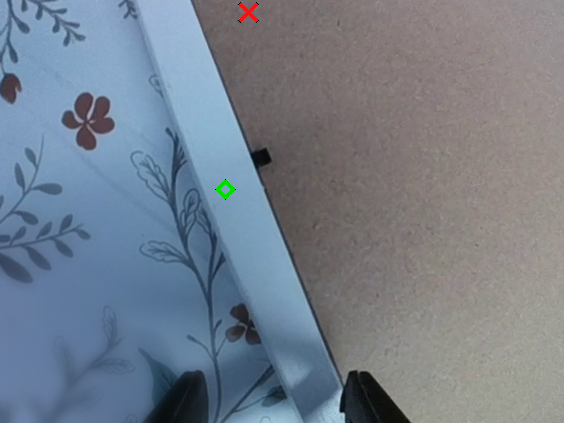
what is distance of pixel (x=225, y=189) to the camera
3.7 inches, roughly.

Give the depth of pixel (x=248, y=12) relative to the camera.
The depth is 3.9 inches.

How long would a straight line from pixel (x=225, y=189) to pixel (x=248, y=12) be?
I get 2.2 inches.

